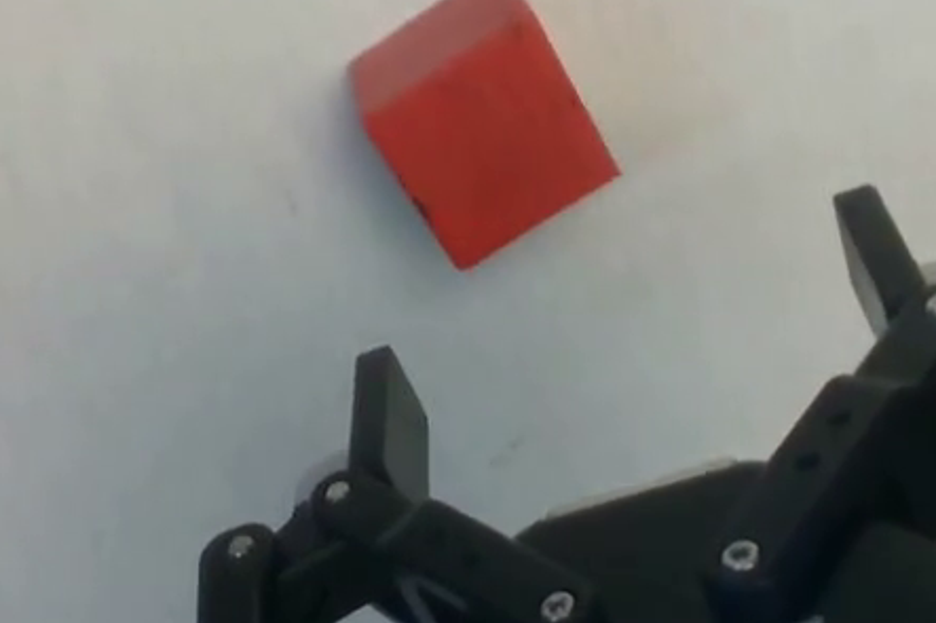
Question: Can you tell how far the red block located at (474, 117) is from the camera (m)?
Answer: ~0.317 m

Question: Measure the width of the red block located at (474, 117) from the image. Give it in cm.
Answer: ~4.7 cm

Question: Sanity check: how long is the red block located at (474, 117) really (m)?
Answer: ~0.066 m

